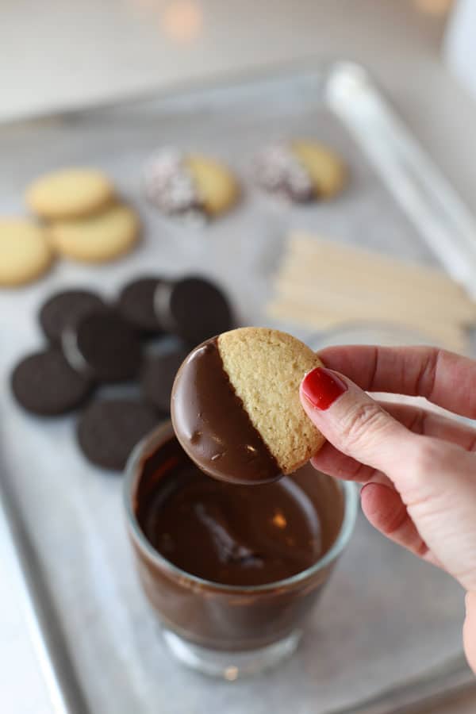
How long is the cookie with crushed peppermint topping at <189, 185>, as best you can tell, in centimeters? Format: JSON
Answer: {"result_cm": 5.5}
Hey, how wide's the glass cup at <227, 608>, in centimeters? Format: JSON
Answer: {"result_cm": 9.0}
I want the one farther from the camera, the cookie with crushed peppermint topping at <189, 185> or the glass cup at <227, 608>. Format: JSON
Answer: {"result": "cookie with crushed peppermint topping"}
